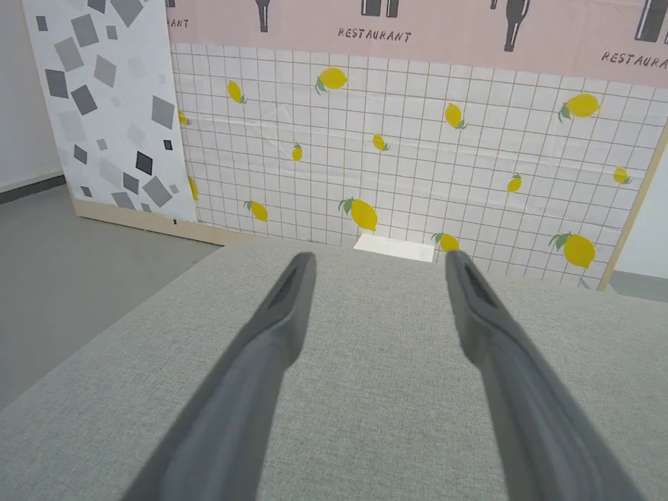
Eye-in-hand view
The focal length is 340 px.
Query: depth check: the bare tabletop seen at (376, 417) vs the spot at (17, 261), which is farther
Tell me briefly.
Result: the spot at (17, 261)
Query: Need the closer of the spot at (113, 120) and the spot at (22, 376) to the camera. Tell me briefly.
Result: The spot at (22, 376), it seems.
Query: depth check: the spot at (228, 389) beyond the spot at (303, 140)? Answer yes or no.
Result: no
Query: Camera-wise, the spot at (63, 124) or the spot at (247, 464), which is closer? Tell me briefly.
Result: The spot at (247, 464) is the nearer one.
